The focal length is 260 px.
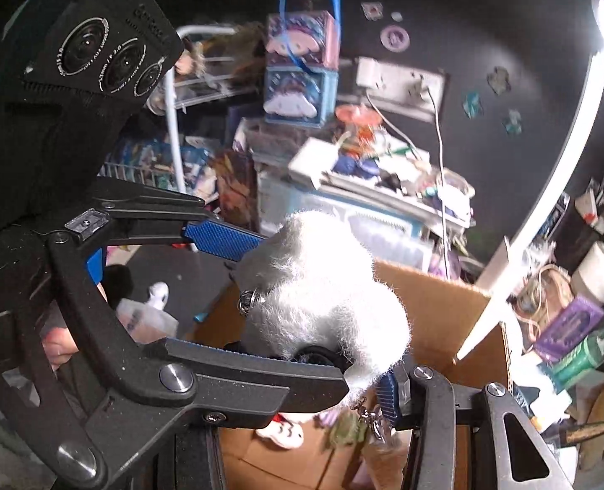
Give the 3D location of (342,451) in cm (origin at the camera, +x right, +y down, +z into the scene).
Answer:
(3.9, 20.7, 19.6)

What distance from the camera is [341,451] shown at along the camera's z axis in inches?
7.74

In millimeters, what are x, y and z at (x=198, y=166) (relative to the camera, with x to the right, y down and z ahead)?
(-175, -135, 399)

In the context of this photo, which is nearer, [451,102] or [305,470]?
[305,470]

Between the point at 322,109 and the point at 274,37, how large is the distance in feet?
0.430

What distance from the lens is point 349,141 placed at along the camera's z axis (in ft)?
1.115

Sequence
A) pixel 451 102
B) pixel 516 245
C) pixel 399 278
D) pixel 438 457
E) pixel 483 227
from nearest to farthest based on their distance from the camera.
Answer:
pixel 438 457 < pixel 399 278 < pixel 516 245 < pixel 451 102 < pixel 483 227

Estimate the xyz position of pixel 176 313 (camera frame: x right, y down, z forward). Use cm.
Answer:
(-17.9, 9.6, 32.7)

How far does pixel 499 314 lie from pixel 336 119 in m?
0.408

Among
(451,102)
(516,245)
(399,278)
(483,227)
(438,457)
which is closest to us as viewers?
(438,457)

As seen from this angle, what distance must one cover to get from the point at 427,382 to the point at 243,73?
0.495m

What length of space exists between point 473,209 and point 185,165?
0.531 meters

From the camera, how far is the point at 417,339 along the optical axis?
188 mm

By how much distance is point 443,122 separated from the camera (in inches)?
14.20

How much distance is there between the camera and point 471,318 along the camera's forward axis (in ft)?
0.541

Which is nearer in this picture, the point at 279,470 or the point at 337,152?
the point at 279,470

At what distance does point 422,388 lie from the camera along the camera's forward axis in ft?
0.219

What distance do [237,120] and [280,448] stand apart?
47.7 centimetres

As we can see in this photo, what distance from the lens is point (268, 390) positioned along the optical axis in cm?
6.0

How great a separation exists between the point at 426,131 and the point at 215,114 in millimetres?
456

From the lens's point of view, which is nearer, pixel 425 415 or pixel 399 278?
pixel 425 415

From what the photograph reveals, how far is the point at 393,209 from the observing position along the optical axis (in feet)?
1.048

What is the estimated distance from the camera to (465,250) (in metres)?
0.419
